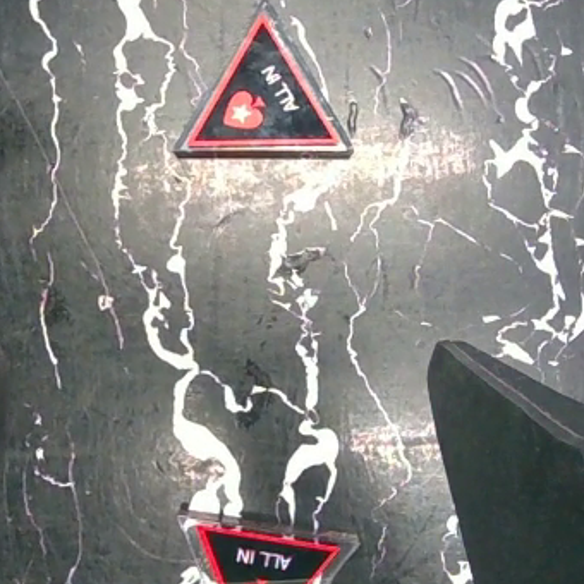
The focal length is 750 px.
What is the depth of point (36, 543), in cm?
29.7
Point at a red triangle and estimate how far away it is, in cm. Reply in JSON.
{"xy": [263, 117], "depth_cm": 28.9}
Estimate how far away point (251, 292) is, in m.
0.295
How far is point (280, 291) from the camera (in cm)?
29.5
